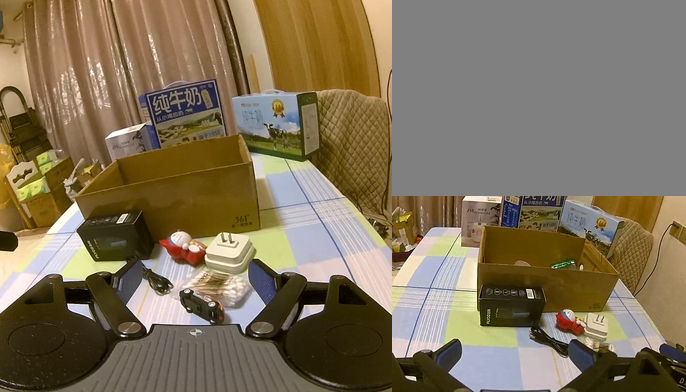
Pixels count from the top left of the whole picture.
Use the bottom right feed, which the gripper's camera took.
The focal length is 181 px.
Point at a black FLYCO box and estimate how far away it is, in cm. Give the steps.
Pixel: (512, 306)
Edge pixels: (478, 305), (544, 308)
Size in pixels = √((544 − 478)² + (308 − 305)²) = 66 px
Actual size ≈ 13.0 cm
Distance = focal length × actual size / size in pixels = 181 × 13.0 / 66 = 35.7 cm
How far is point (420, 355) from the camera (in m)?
0.086
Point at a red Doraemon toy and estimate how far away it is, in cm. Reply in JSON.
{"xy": [568, 319], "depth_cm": 37.6}
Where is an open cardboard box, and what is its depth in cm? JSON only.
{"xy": [544, 287], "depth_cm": 38.2}
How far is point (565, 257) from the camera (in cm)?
58.0
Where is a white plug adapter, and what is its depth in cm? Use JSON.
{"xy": [597, 327], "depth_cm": 38.2}
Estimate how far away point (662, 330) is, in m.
0.795
